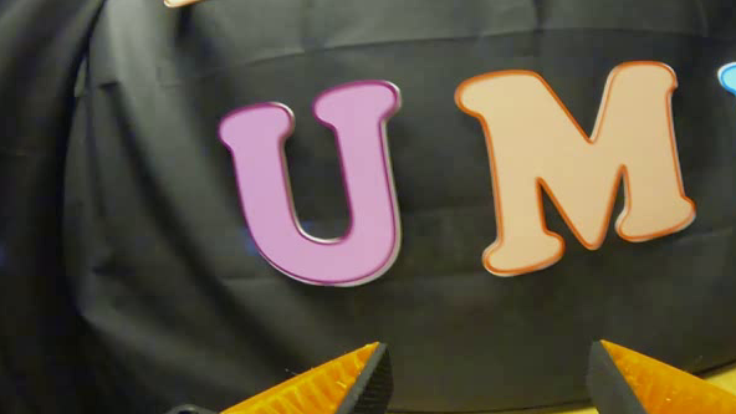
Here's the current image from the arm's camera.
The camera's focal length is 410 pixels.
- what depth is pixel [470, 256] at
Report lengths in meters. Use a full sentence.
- From the lens, pixel [470, 256] is about 0.519 m away.
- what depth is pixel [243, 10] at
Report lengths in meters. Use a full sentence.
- From the lens, pixel [243, 10] is about 0.566 m away.
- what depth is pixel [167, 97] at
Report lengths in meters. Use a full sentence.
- From the lens, pixel [167, 97] is about 0.595 m away.
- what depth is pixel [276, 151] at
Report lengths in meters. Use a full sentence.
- From the lens, pixel [276, 151] is about 0.564 m away.
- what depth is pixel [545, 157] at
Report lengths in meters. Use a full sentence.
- From the lens, pixel [545, 157] is about 0.481 m away.
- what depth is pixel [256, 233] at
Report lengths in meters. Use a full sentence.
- From the lens, pixel [256, 233] is about 0.592 m away.
